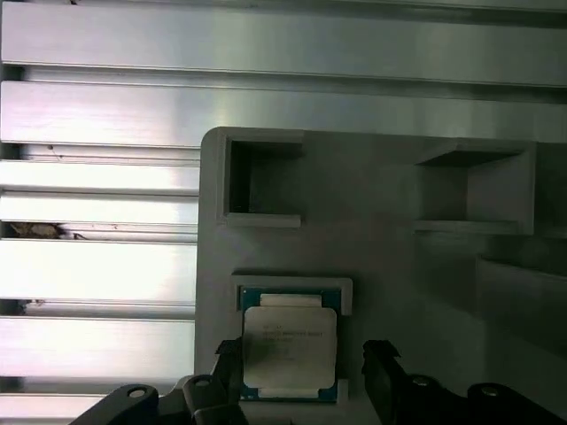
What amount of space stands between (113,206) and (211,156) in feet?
0.19

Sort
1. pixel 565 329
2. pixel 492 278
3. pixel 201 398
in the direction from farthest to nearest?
pixel 492 278 → pixel 565 329 → pixel 201 398

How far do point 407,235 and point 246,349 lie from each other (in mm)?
96

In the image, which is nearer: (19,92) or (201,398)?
(201,398)

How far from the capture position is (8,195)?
17.7cm

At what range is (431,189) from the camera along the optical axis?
0.17 metres

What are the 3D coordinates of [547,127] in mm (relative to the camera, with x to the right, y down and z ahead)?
(139, -47, 182)

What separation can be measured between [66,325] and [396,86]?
21.1 cm

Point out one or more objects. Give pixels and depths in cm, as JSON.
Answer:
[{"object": "cpu", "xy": [291, 344], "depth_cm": 16.0}, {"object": "grey tray", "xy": [389, 283], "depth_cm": 17.6}]

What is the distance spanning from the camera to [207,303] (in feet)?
0.57

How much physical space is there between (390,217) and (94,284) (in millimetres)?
154

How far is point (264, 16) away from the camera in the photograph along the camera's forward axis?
17.8 centimetres

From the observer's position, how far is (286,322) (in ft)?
0.53

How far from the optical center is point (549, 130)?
182 millimetres

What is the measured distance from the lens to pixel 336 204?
0.17 meters

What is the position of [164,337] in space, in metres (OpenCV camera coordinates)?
(-0.061, 0.062, 0.180)

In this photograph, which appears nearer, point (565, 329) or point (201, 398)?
point (201, 398)

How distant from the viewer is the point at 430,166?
0.17 metres
